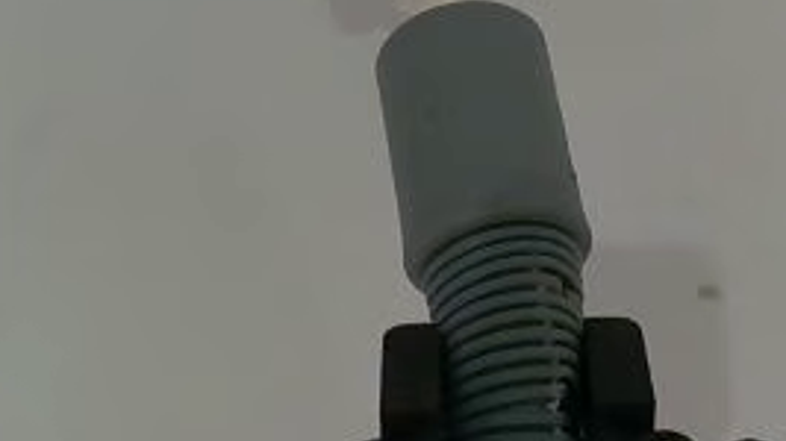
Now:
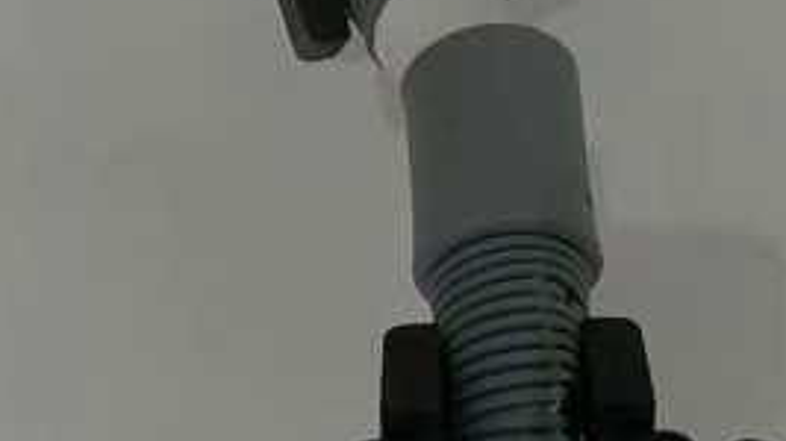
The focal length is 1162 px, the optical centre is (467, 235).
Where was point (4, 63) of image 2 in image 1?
out of view
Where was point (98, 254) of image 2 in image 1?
out of view
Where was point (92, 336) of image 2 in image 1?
out of view
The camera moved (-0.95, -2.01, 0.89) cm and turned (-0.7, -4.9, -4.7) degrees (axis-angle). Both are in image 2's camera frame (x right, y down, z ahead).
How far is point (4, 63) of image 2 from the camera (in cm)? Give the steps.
Same point in image 1: out of view, so can't triangulate
Estimated depth ≈ 35.2 cm
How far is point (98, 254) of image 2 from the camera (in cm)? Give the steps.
Same point in image 1: out of view, so can't triangulate
Estimated depth ≈ 31.9 cm
